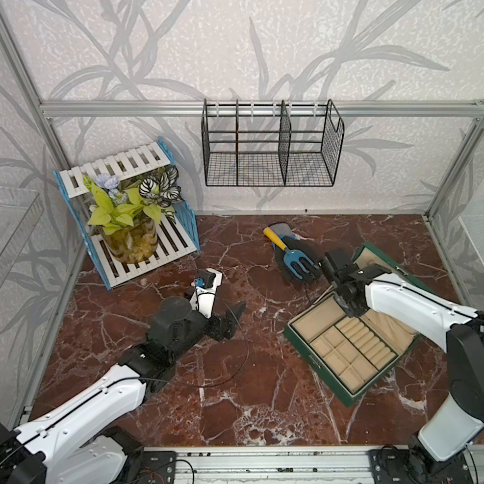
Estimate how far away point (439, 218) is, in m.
1.251
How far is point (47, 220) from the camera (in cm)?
104.6
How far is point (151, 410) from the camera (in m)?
0.832
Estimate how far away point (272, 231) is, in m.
1.157
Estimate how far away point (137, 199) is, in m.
0.915
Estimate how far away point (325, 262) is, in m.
0.774
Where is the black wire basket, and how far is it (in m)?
(244, 144), 1.078 m
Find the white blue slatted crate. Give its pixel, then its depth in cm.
(177, 237), 114.3 cm
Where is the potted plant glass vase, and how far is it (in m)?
(128, 214), 0.881 m
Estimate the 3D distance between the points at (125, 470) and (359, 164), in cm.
100.0
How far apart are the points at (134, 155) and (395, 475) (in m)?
0.980
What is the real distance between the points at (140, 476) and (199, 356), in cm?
27.7
